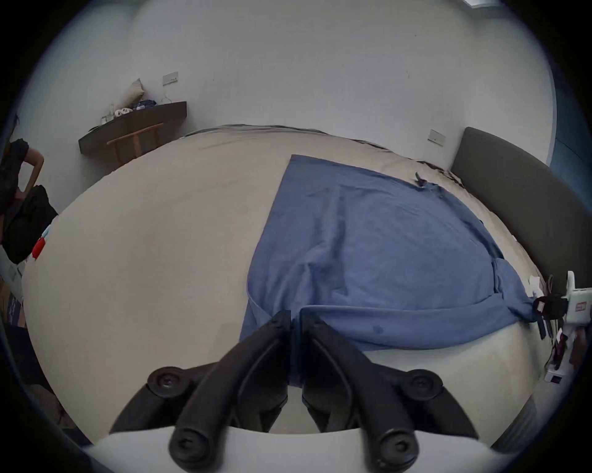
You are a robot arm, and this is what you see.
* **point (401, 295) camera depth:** 17.8 cm
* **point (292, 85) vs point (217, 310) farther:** Point (292, 85)
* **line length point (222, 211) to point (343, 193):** 23.8 cm
